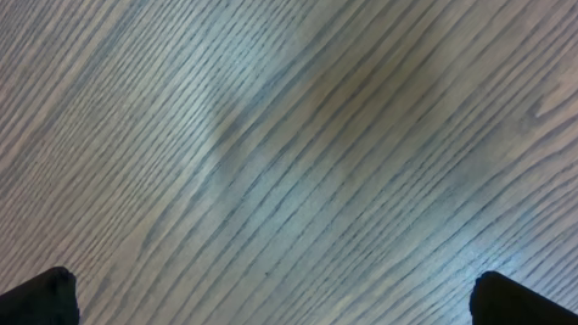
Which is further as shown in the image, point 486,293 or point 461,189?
point 461,189

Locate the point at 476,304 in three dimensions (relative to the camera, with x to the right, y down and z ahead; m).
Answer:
(0.045, 0.034, 0.097)

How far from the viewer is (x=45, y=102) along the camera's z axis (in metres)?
0.226

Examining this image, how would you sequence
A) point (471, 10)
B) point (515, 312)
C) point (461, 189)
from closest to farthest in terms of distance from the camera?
1. point (515, 312)
2. point (471, 10)
3. point (461, 189)

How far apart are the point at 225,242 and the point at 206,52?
11.3cm

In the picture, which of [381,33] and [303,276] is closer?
[381,33]

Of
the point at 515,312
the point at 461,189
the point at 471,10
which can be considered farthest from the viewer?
the point at 461,189

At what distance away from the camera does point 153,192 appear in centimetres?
23.7

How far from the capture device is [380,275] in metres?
0.245

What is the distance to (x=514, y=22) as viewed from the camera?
207mm

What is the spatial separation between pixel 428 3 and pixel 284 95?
0.091m

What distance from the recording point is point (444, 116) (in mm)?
220

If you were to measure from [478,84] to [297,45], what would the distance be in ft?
0.333

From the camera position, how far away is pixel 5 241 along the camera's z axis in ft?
0.818

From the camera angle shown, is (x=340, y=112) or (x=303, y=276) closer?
(x=340, y=112)

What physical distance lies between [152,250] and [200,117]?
0.090 meters

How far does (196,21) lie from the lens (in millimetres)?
212

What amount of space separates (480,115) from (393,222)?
0.078 meters

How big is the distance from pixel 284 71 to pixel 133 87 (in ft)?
0.284

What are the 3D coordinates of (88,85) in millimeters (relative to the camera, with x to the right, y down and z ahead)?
(-116, -44, 223)

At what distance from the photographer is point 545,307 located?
0.247 ft

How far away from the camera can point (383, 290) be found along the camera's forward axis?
247 millimetres

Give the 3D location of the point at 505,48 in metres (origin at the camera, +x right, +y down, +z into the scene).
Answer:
(0.116, -0.062, 0.210)
